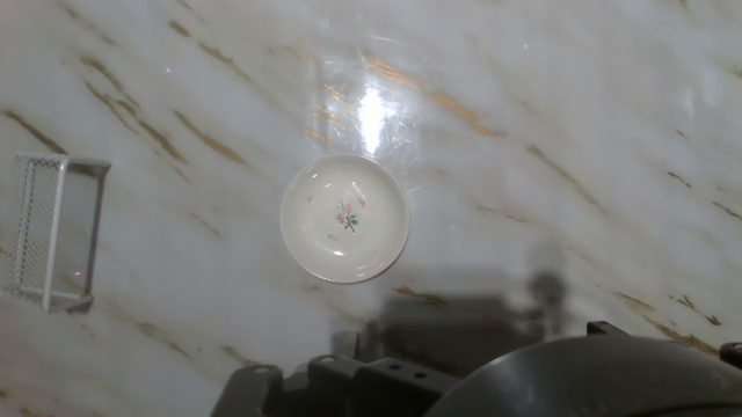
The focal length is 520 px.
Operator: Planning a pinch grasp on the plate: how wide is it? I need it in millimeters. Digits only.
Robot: 104
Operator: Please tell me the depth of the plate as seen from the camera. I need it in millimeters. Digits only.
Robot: 427
